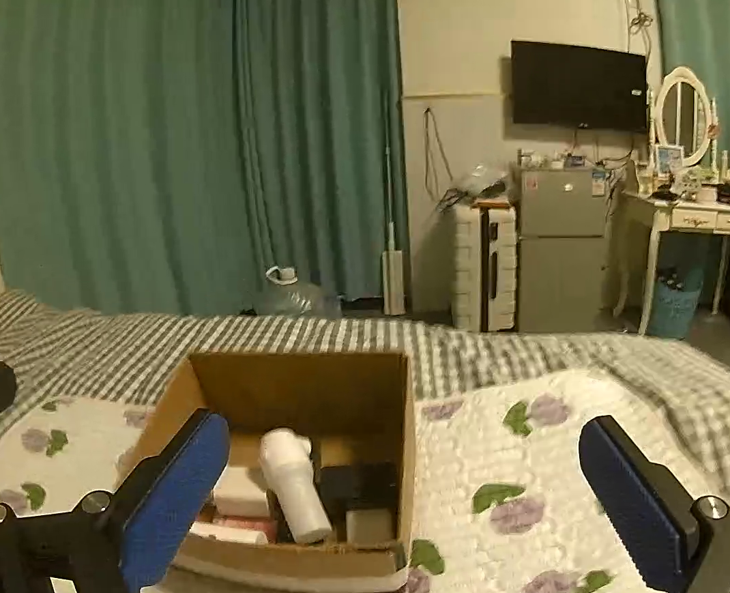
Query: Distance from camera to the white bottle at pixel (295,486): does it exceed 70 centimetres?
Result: No.
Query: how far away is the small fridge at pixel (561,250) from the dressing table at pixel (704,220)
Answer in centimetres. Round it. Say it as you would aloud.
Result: Seventy-two centimetres.
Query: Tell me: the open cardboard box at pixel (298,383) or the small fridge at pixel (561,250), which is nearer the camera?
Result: The open cardboard box.
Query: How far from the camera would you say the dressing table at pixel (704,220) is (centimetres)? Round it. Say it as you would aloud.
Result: One hundred forty centimetres.
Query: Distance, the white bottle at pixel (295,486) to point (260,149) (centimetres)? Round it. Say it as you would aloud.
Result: Two hundred twenty-two centimetres.
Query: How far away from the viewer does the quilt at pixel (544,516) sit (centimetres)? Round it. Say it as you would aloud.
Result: Thirty centimetres.
